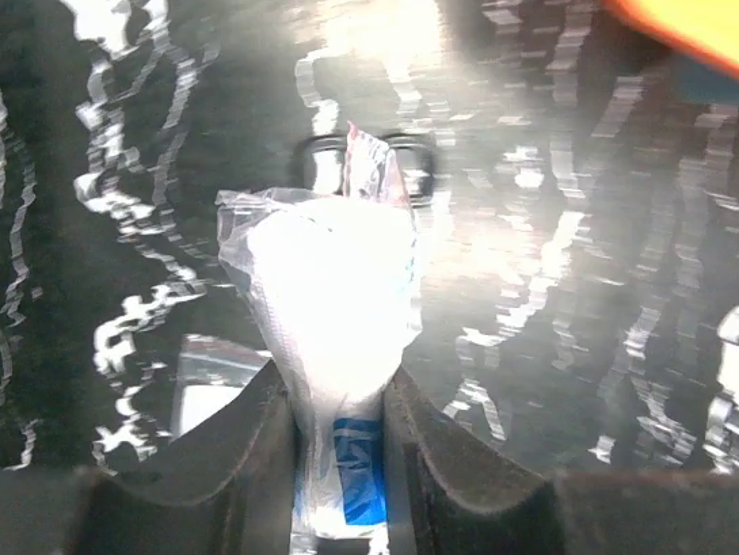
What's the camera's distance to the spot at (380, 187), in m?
0.142
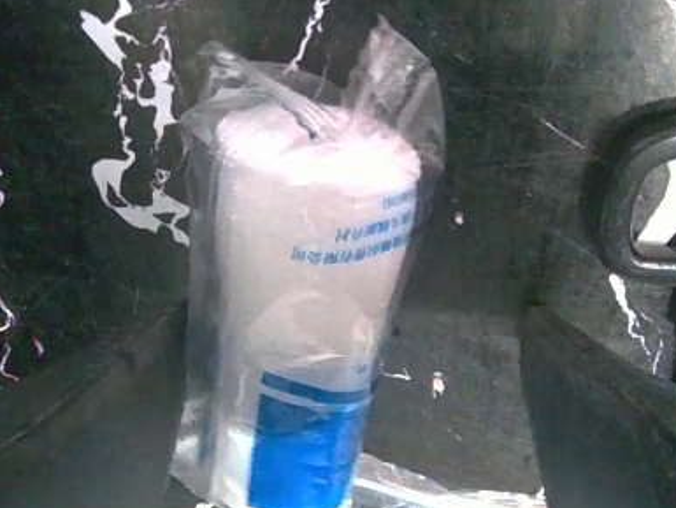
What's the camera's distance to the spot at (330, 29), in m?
0.119
